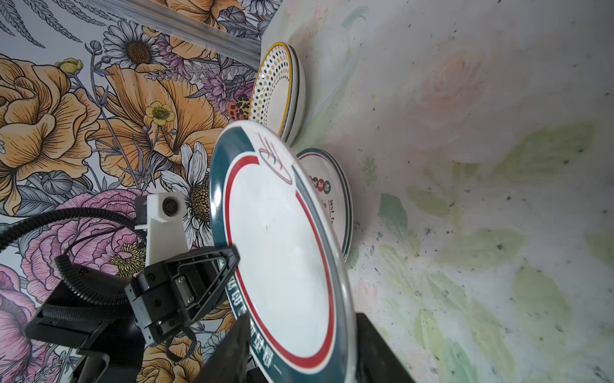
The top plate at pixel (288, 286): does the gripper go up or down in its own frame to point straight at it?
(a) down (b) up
a
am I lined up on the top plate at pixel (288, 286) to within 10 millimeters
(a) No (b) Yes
a
